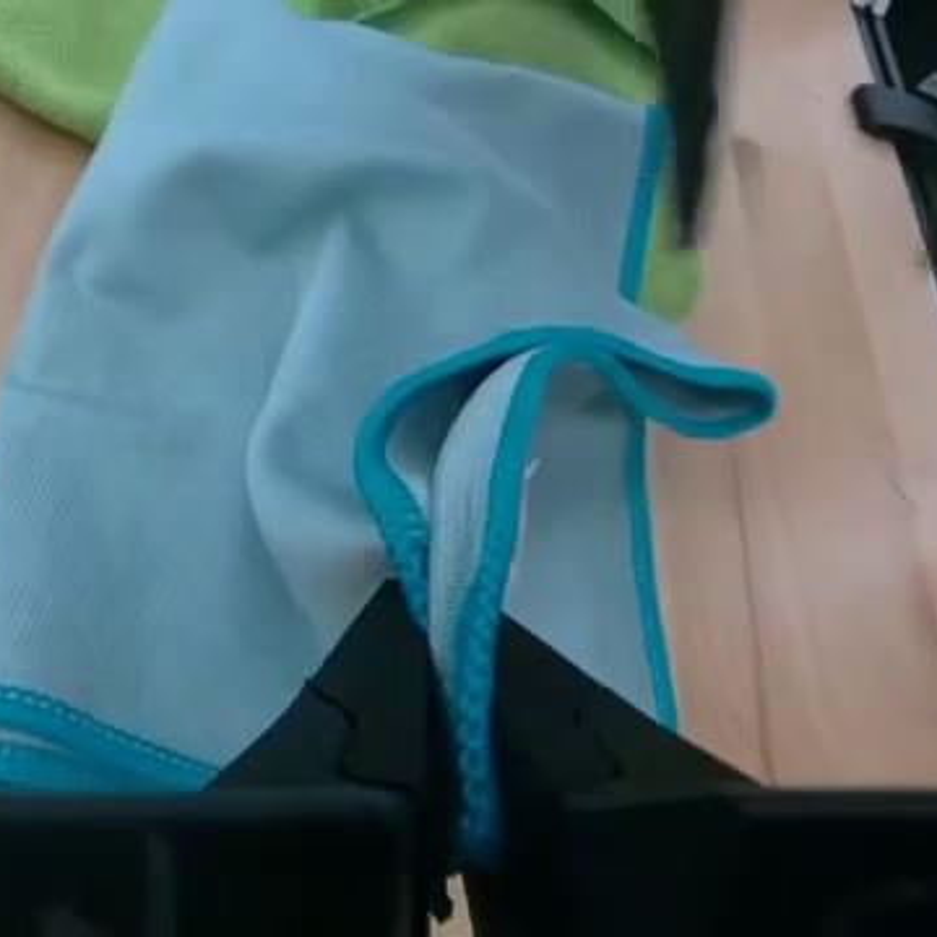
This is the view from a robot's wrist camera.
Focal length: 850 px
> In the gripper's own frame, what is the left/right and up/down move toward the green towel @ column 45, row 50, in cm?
Left 8.8 centimetres and up 8.5 centimetres
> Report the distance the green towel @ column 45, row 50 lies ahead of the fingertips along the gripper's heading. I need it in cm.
About 13.9 centimetres
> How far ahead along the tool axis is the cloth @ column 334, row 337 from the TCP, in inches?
About 3.7 inches
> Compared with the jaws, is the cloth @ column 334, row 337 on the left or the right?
Left
